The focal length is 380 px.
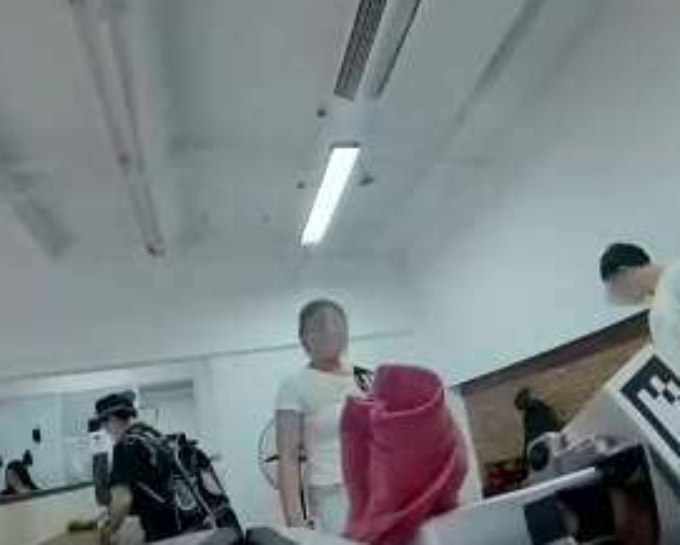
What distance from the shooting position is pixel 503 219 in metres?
3.511

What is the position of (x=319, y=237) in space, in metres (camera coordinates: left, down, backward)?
(0.168, -0.308, -3.355)

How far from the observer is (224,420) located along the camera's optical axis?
11.103ft

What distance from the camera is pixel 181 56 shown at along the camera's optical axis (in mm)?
2203

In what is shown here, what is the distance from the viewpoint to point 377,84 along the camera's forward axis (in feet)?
6.811

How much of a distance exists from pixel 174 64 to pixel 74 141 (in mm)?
1056

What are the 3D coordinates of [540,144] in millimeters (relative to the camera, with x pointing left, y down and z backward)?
(-1640, -1054, -3074)

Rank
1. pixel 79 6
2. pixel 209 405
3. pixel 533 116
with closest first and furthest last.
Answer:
pixel 79 6
pixel 533 116
pixel 209 405

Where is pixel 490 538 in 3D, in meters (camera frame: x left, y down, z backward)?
(-0.073, 0.113, -0.144)

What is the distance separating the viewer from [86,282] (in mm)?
3513

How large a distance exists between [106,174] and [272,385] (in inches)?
100.37

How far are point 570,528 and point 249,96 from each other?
9.668ft

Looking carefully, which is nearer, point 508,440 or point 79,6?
point 79,6

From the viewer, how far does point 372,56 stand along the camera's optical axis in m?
1.839

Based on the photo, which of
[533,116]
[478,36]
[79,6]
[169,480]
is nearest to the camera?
[169,480]

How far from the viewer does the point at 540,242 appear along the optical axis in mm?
3152

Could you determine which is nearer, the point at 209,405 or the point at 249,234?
the point at 209,405

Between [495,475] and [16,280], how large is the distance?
5.501 metres

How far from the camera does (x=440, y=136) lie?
3267mm

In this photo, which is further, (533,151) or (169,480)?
(533,151)

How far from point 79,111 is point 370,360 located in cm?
360.3

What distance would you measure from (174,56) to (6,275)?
3136mm

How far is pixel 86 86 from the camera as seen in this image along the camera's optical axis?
2140mm
